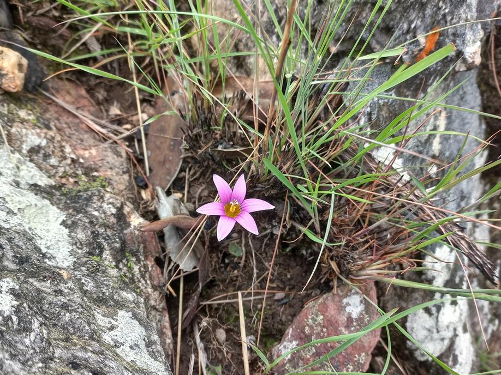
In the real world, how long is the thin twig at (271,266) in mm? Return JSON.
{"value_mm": 58}
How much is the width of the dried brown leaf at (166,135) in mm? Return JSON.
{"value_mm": 14}
